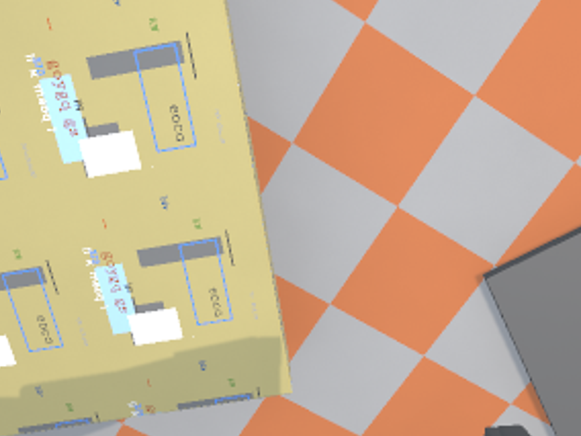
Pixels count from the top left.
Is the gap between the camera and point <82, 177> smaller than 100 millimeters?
no

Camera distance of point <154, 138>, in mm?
177 millimeters

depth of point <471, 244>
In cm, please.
21.7 centimeters

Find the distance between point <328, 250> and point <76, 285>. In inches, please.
3.0 inches

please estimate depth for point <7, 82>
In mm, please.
171 millimeters

